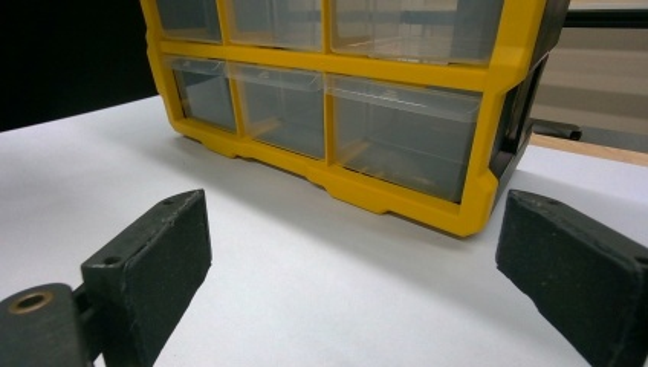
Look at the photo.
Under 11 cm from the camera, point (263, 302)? no
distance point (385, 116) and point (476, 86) 7.2 cm
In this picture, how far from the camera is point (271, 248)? 24.1 cm
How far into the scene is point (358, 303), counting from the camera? 19.6 cm
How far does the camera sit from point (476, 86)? 18.9 cm
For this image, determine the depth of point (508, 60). 17.3 cm
